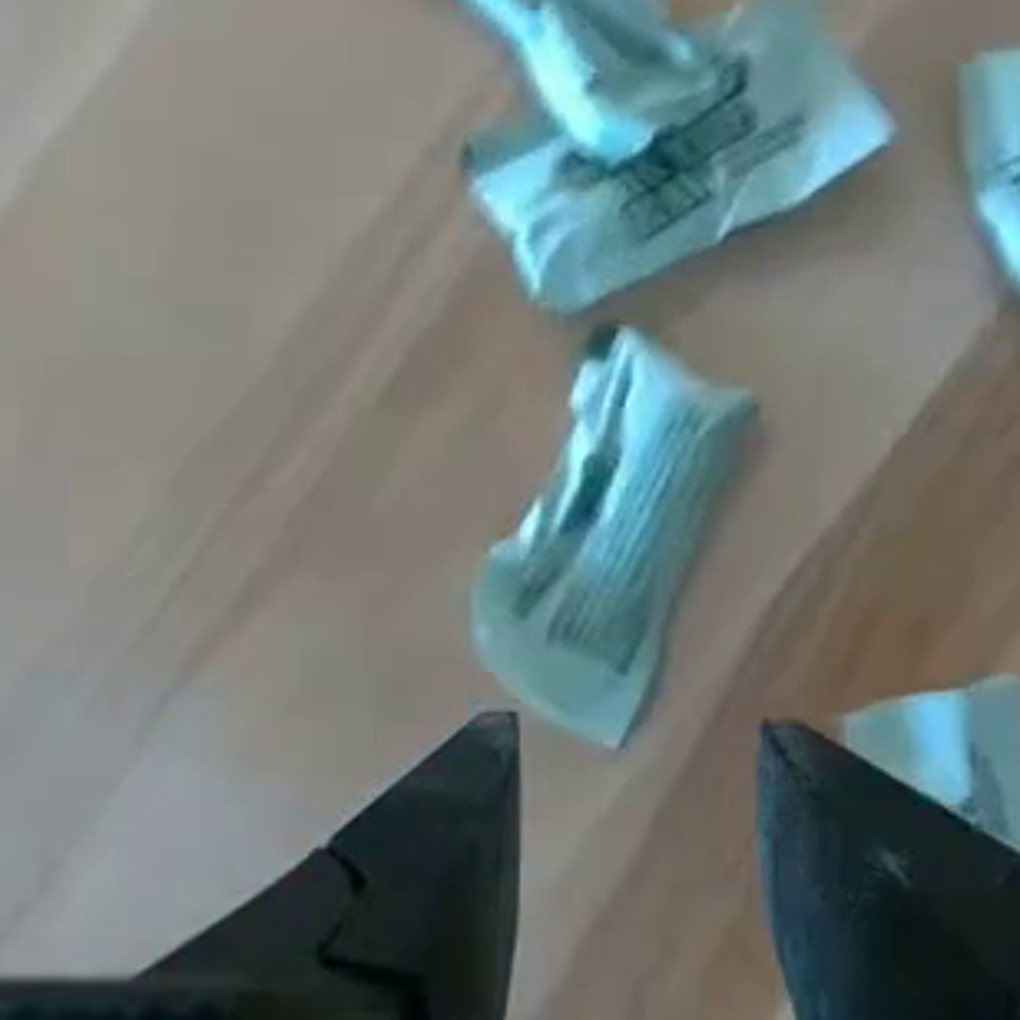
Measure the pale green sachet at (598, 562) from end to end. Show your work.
Actual size ≈ 5.8 cm
Edges: (530, 703), (691, 372)
Apparent size = √((691 - 530)² + (703 - 372)²) = 368 px
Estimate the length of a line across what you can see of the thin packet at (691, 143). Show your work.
Actual size ≈ 6.1 cm
Edges: (506, 236), (846, 66)
Apparent size = √((846 - 506)² + (236 - 66)²) = 380 px
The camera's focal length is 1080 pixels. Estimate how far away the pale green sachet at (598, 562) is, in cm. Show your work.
Depth = focal length · actual size / apparent size = 1080 · 5.8 / 368 = 17.0 cm
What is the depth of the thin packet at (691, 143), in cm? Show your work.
Depth = focal length · actual size / apparent size = 1080 · 6.1 / 380 = 17.3 cm
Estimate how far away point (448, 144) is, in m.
0.168
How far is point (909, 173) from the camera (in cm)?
17.1
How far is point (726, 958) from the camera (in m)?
0.177
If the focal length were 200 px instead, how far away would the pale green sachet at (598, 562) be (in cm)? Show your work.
Depth = focal length · actual size / apparent size = 200 · 5.8 / 368 = 3.2 cm
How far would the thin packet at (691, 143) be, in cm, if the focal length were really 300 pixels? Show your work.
Depth = focal length · actual size / apparent size = 300 · 6.1 / 380 = 4.8 cm
